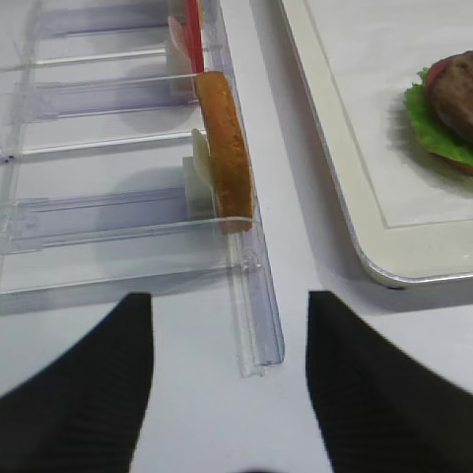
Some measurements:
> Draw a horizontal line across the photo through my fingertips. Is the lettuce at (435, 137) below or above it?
above
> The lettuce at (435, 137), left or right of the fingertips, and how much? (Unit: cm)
16.2 centimeters right
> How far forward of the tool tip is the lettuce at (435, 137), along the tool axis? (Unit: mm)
roughly 265 millimeters
